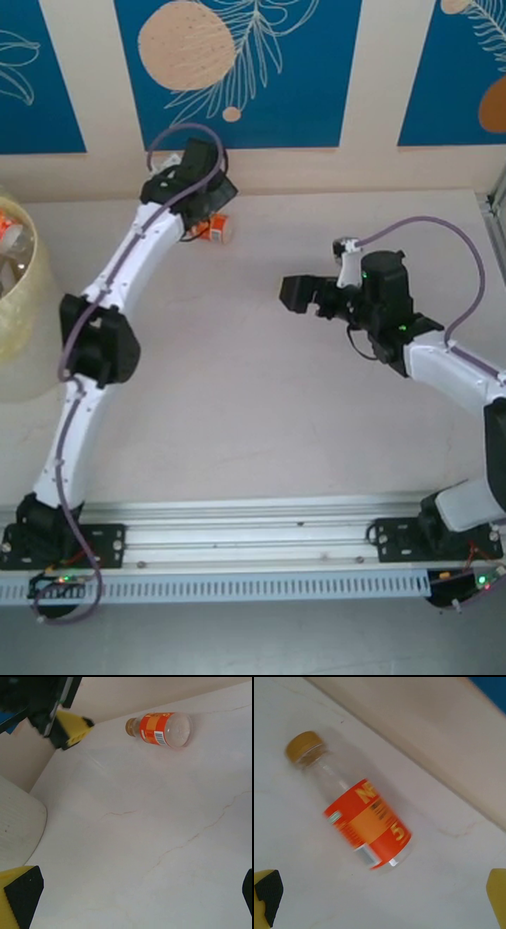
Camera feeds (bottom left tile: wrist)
**am I lined up on the bottle located at (159, 729) to within 2 cm**
No.

**How far past the fingertips, in the pointing direction, is the bottle located at (159, 729) in centimeters? Number only.**
30.0

